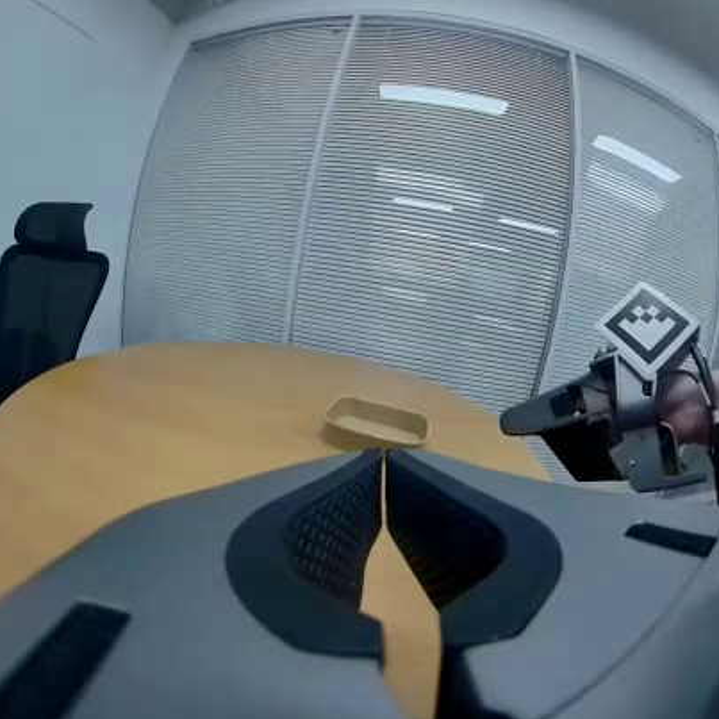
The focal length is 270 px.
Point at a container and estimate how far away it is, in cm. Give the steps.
Position in the image: (375, 420)
Edge pixels: (329, 410), (427, 437)
Size in pixels = √((427 − 329)² + (437 − 410)²) = 102 px
True size ≈ 20.7 cm
Depth = focal length × true size ÷ size in pixels = 270 × 20.7 ÷ 102 = 54.8 cm
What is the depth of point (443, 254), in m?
1.136
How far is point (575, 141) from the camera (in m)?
1.010
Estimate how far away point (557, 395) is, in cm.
21.8
